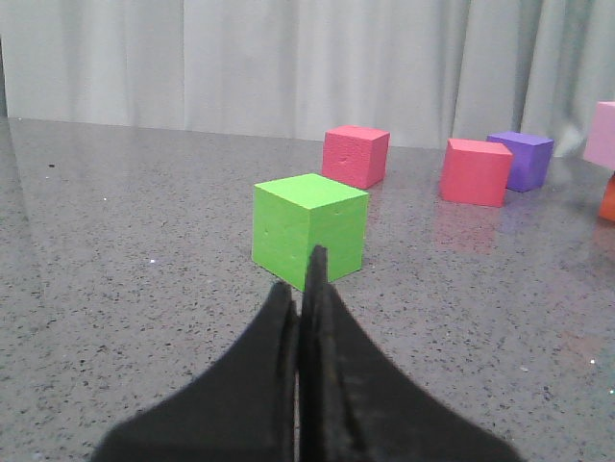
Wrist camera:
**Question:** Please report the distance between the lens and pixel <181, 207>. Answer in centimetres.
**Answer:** around 45.8 centimetres

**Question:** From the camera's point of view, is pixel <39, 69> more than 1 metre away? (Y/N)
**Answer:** N

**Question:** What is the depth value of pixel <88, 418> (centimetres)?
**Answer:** around 21.0 centimetres

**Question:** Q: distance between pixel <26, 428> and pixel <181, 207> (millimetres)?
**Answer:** around 273 millimetres

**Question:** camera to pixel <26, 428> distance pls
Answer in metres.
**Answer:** around 0.202 metres

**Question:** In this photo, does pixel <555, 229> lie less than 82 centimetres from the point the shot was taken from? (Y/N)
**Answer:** Y

